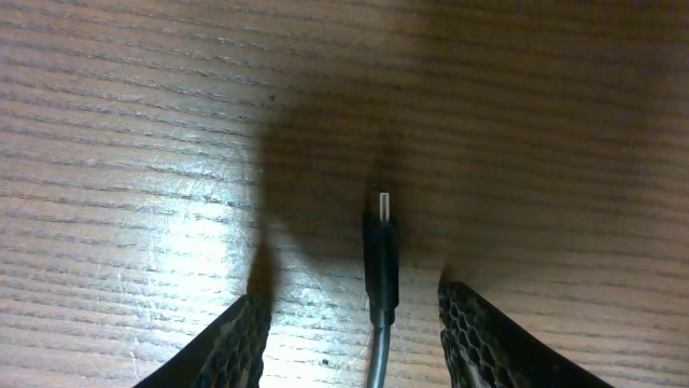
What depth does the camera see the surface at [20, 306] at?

9.3 cm

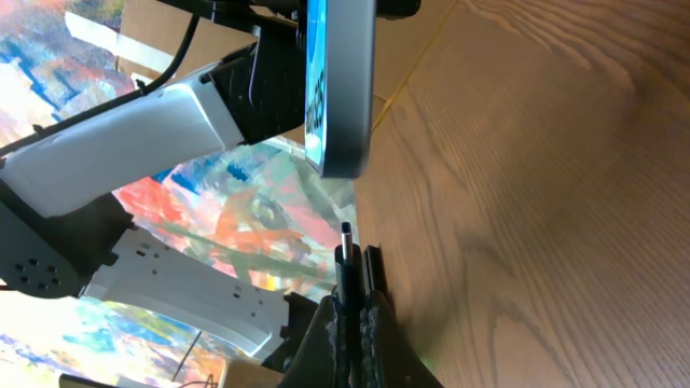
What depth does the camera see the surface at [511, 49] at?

47.7 cm

